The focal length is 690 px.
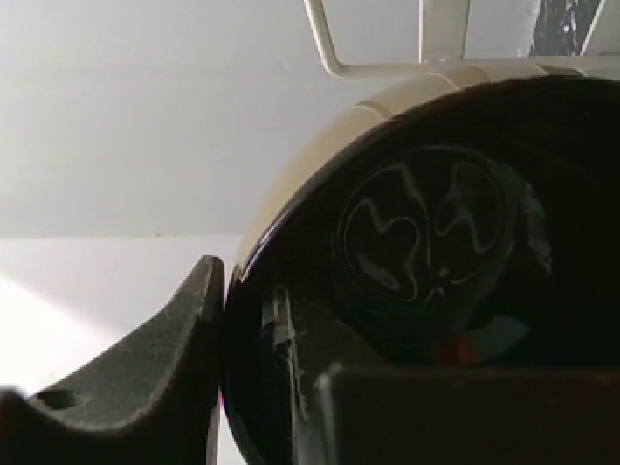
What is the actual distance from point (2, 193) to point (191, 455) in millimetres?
1025

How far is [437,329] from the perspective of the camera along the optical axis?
18.7cm

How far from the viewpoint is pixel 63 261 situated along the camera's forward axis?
1.128 meters

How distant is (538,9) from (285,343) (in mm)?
545

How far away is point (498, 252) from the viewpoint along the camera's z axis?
0.187m

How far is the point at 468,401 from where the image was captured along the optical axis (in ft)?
0.113

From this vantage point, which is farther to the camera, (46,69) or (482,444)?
(46,69)

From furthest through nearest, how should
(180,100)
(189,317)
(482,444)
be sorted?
(180,100) → (189,317) → (482,444)

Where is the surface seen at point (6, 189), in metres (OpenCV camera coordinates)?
(-0.445, -0.063, 0.988)

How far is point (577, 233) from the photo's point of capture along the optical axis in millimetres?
180

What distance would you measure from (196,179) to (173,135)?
11.0 centimetres

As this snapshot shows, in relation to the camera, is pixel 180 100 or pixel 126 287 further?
pixel 126 287

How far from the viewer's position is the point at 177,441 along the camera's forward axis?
0.069 m

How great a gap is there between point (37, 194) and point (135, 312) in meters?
0.234

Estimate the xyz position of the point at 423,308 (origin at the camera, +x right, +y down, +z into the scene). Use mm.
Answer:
(30, 20, 185)

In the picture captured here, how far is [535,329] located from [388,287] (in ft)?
0.140

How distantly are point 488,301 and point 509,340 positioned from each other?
12mm

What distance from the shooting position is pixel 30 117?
2.646 feet

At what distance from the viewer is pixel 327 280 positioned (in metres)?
0.170

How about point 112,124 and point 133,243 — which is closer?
point 112,124

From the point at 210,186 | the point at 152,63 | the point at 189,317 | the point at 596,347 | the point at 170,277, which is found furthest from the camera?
the point at 170,277

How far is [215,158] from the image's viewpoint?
0.873 meters

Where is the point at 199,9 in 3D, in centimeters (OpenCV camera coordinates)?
(-10.1, -20.5, 61.7)
